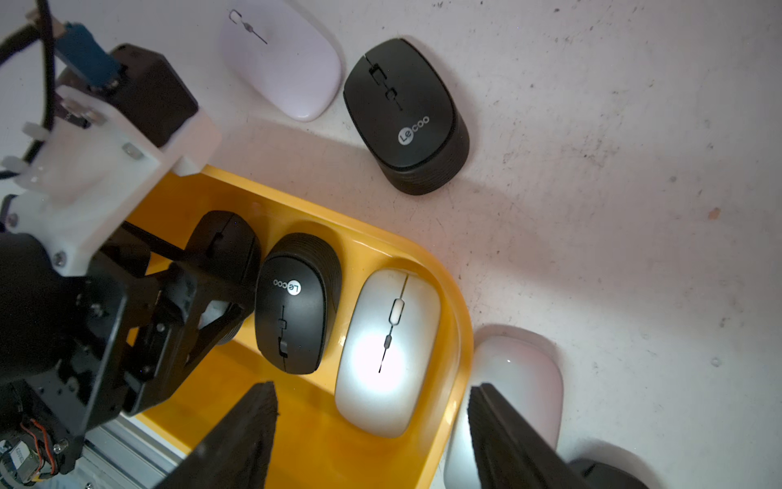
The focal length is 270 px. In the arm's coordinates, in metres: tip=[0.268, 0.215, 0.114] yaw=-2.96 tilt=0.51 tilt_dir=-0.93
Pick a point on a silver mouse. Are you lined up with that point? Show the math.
Silver mouse: pixel (392, 331)
Where the gripper would land: (412, 328)
Offset right in the image ≈ -0.013 m
Offset up in the image ≈ -0.003 m
Image right, in the arm's axes = (cos(yaw), sin(yaw)) = (cos(-2.96), sin(-2.96)) = (-0.984, -0.181)
Image up, in the arm's axes = (-sin(yaw), cos(yaw)) = (0.181, -0.984)
Move = offset right × image right + offset up × image up = -0.013 × (-0.984, -0.181) + (-0.003) × (0.181, -0.984) = (0.012, 0.005) m
New position = tip + move = (0.268, 0.215) + (0.012, 0.005) = (0.280, 0.220) m
Length of the move = √(0.012² + 0.005²) = 0.013 m
Lined up (within 0.02 m)? 0.013 < 0.02, so yes
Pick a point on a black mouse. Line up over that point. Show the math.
Black mouse: pixel (405, 117)
Where the gripper would land: (412, 328)
Offset right in the image ≈ -0.004 m
Offset up in the image ≈ 0.121 m
Image right, in the arm's axes = (cos(yaw), sin(yaw)) = (cos(-2.96), sin(-2.96)) = (-0.984, -0.181)
Image up, in the arm's axes = (-sin(yaw), cos(yaw)) = (0.181, -0.984)
Move = offset right × image right + offset up × image up = -0.004 × (-0.984, -0.181) + 0.121 × (0.181, -0.984) = (0.026, -0.118) m
New position = tip + move = (0.268, 0.215) + (0.026, -0.118) = (0.294, 0.097) m
Length of the move = √(0.026² + (-0.118)²) = 0.121 m
Lined up before moving (within 0.02 m)? 0.121 ≥ 0.02, so no
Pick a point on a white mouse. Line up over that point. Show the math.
White mouse: pixel (275, 48)
Where the gripper would land: (412, 328)
Offset right in the image ≈ -0.112 m
Offset up in the image ≈ 0.193 m
Image right, in the arm's axes = (cos(yaw), sin(yaw)) = (cos(-2.96), sin(-2.96)) = (-0.984, -0.181)
Image up, in the arm's axes = (-sin(yaw), cos(yaw)) = (0.181, -0.984)
Move = offset right × image right + offset up × image up = -0.112 × (-0.984, -0.181) + 0.193 × (0.181, -0.984) = (0.145, -0.170) m
New position = tip + move = (0.268, 0.215) + (0.145, -0.170) = (0.413, 0.045) m
Length of the move = √(0.145² + (-0.170)²) = 0.223 m
Lined up before moving (within 0.02 m)? 0.223 ≥ 0.02, so no
